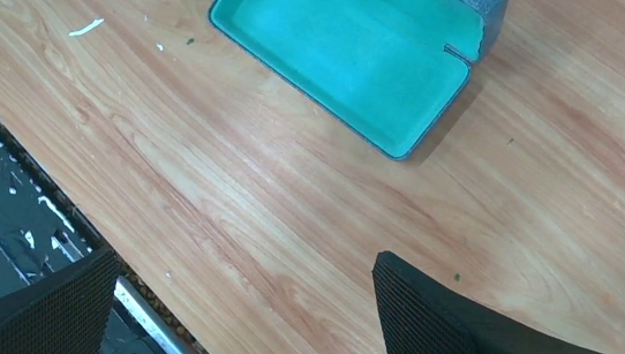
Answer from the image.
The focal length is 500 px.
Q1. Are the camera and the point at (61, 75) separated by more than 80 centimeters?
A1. Nope

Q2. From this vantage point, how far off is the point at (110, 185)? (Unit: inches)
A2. ~14.2 inches

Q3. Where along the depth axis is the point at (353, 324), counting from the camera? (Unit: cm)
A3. ~30.6 centimeters

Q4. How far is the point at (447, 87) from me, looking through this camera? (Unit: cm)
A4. ~29.0 centimeters

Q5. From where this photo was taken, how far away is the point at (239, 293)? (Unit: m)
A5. ~0.327 meters

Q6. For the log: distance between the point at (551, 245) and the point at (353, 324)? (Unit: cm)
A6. ~12.0 centimeters

